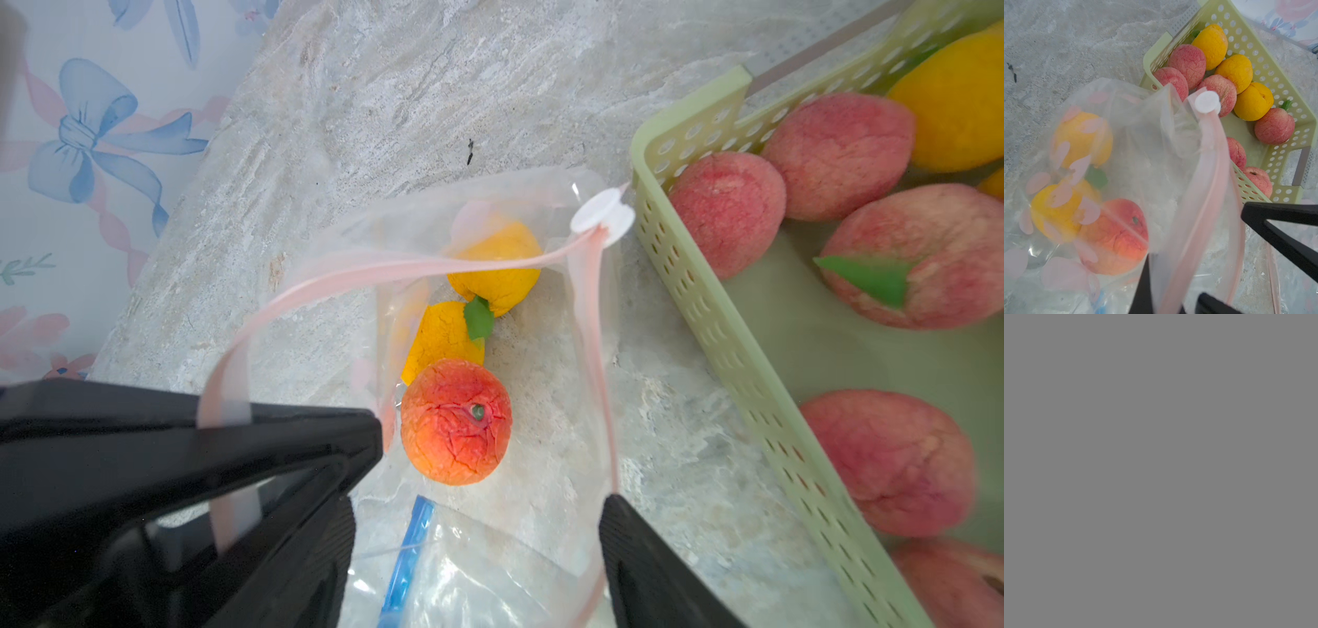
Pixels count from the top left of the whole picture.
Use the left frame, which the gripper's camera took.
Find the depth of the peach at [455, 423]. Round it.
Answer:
18 centimetres
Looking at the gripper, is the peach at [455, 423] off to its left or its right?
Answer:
Left
